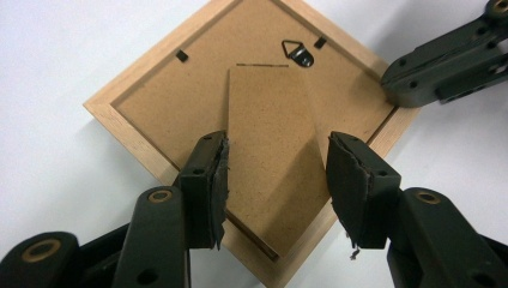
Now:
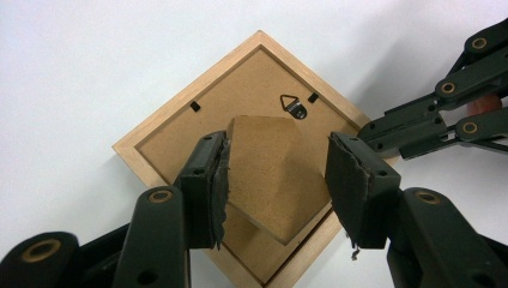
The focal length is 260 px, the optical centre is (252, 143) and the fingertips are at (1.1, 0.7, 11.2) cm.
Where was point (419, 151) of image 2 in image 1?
[462, 90]
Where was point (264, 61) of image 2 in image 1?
[261, 3]
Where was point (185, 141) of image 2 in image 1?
[171, 96]
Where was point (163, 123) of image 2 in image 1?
[144, 75]
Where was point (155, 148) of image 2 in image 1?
[136, 105]
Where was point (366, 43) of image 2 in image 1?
out of view
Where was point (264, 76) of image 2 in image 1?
[261, 19]
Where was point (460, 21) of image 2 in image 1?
out of view
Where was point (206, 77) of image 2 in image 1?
[193, 21]
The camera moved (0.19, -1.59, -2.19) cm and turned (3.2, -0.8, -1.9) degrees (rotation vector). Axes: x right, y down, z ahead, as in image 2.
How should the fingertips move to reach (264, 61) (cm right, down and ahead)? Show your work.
In image 1: (261, 3)
Lens distortion: small
Corrected for the turn = (261, 3) rotated by (-3.2, 0.8, 1.9) degrees = (269, 22)
Disparity in y = 22 - 61 = -39 px
Pixels from centre = 22 - 143 = -121 px
Depth = (focal length · move down - pixels from centre · move ahead) / disparity = (260 · (-1.59) - (-121) · (-2.19)) / (-39) = (-413.4 - 264.99) / (-39) = -678.39 / (-39) = 17.4 cm
Right of the camera = (x - centre x) · depth / focal length = (264 - 252) · 17.4 / 260 = 0.8 cm
Down from the camera = (y - centre y) · depth / focal length = (61 - 143) · 17.4 / 260 = -5.5 cm
Offset = (right, down, depth) - fingertips = (0.8, -5.5, 17.4) - (1.1, 0.7, 11.2) = (-0.3, -6.2, 6.2) cm
Between the fingers? no
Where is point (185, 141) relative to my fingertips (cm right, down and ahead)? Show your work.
In image 1: (171, 96)
Lens distortion: small
Corrected for the turn = (171, 96) rotated by (-3.2, 0.8, 1.9) degrees = (177, 108)
Disparity in y = 108 - 141 = -33 px
Pixels from centre = 108 - 143 = -35 px
Depth = (focal length · move down - pixels from centre · move ahead) / disparity = (260 · (-1.59) - (-35) · (-2.19)) / (-33) = (-413.4 - 76.65) / (-33) = -490.05 / (-33) = 14.8 cm
Right of the camera = (x - centre x) · depth / focal length = (185 - 252) · 14.8 / 260 = -3.8 cm
Down from the camera = (y - centre y) · depth / focal length = (141 - 143) · 14.8 / 260 = -0.1 cm
Offset = (right, down, depth) - fingertips = (-3.8, -0.1, 14.8) - (1.1, 0.7, 11.2) = (-4.9, -0.8, 3.6) cm
Between the fingers? no
